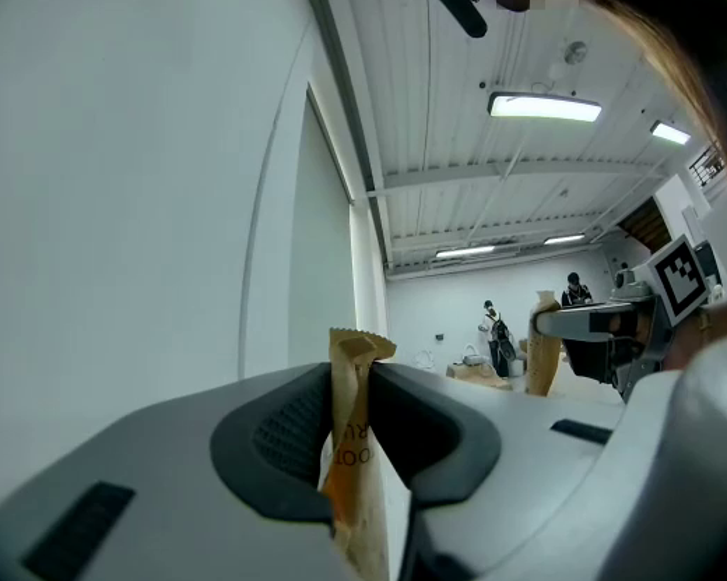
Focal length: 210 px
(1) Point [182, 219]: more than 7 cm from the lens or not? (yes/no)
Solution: yes
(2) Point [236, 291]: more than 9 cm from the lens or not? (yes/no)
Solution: yes
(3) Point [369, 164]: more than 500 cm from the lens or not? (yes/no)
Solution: no
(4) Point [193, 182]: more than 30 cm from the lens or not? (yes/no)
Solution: no
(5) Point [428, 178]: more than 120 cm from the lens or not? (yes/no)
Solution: yes
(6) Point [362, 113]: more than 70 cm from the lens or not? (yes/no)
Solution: yes
